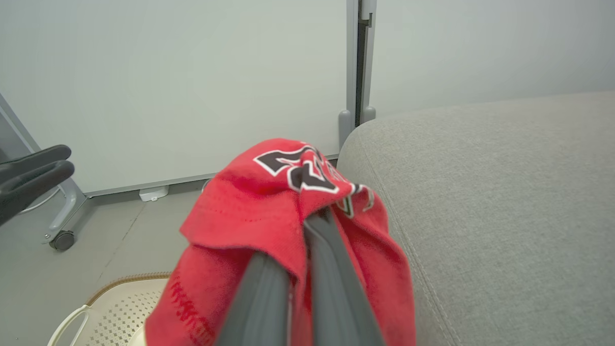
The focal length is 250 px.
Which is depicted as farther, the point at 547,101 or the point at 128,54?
the point at 128,54

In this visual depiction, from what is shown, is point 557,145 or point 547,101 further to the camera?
point 547,101

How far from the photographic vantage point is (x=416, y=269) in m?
0.253

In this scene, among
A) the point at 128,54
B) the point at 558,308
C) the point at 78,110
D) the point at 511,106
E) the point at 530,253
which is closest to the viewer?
the point at 558,308

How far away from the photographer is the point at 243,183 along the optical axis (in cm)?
8.7

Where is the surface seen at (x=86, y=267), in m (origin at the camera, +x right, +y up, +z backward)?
(-0.638, -0.274, -0.676)

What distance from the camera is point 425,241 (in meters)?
0.265

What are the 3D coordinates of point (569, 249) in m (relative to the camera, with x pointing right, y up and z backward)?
(0.242, -0.071, -0.219)

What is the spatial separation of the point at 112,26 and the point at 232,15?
0.291 m

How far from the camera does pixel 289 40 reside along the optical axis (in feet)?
2.124

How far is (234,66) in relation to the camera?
0.666 metres

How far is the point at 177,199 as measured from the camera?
89.0 centimetres

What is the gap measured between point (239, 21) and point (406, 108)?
1.839ft

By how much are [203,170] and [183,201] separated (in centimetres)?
14.2

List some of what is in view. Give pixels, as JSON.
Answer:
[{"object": "fabric", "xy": [284, 209]}]

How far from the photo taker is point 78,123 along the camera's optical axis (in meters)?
0.691

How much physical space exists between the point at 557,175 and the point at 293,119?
628 millimetres

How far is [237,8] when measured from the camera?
0.589m
